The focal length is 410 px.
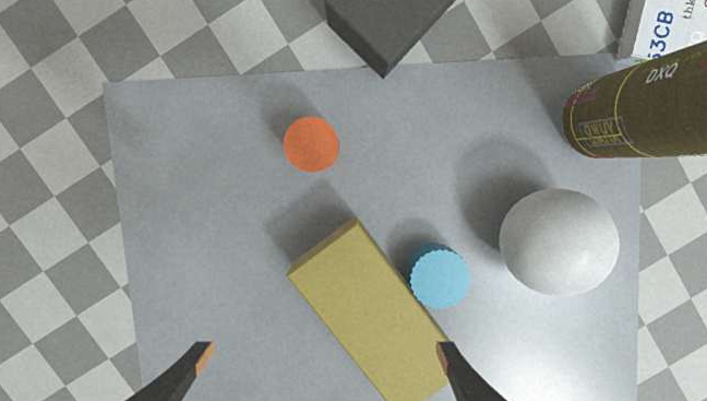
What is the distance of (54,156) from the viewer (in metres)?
0.278

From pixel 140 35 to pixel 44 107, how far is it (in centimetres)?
8.0

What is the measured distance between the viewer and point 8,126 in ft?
0.906

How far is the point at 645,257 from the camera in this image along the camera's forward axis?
0.288 meters

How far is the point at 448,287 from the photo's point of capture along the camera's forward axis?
26.3 cm

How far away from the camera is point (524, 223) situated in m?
0.235

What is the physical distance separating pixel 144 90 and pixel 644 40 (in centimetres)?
32.4

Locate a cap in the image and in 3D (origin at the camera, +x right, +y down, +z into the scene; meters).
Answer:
[438,275], at (0.055, 0.049, 0.262)

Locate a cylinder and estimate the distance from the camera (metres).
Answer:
[311, 144], 0.244 metres

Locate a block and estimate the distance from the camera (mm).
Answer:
[372,315], 251 mm

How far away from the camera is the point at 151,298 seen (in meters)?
0.286

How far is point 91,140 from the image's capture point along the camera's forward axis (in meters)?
0.277

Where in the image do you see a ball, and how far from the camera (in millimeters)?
(559, 242), 221 millimeters

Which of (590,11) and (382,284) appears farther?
(590,11)

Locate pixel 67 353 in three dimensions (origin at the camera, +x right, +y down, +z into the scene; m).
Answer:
(-0.203, 0.109, 0.290)

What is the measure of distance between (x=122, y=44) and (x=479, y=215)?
0.265 m

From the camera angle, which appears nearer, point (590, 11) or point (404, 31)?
point (404, 31)

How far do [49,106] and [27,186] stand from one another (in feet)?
0.184

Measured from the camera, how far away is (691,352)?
0.966 ft

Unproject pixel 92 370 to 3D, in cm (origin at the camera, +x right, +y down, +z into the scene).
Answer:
(-18.7, 12.2, 29.2)
